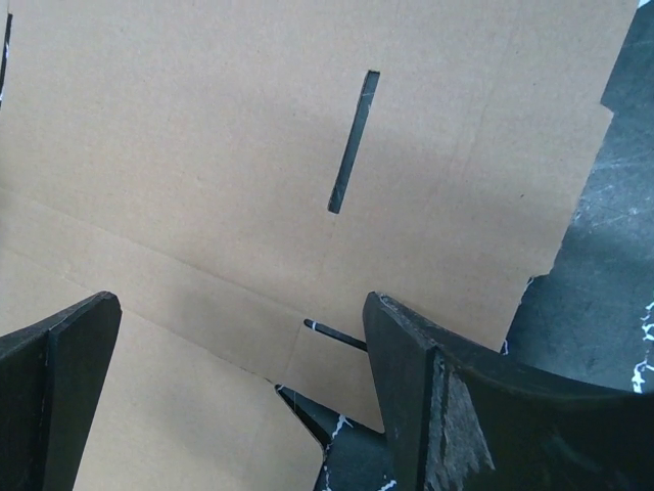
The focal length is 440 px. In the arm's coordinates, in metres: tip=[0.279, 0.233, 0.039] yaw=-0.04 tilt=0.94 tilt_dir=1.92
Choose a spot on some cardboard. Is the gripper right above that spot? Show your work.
Cardboard: at (166, 135)
Going straight down, the gripper lands at: (270, 294)
Gap right in the picture ≈ -0.048 m
Gap up in the picture ≈ 0.065 m
Picture right, in the arm's axes = (cos(yaw), sin(yaw)) = (cos(-0.04), sin(-0.04)) = (0.999, -0.040)
Picture up, in the arm's axes = (-sin(yaw), cos(yaw)) = (0.040, 0.999)
Move = gap right · picture right + gap up · picture up = -0.048 · (0.999, -0.040) + 0.065 · (0.040, 0.999) = (-0.045, 0.067) m
Goal = tip + move = (0.279, 0.233) + (-0.045, 0.067) = (0.234, 0.300) m
Distance to move = √((-0.045)² + 0.067²) = 0.081 m
Lined up (within 0.02 m)? 0.081 ≥ 0.02, so no
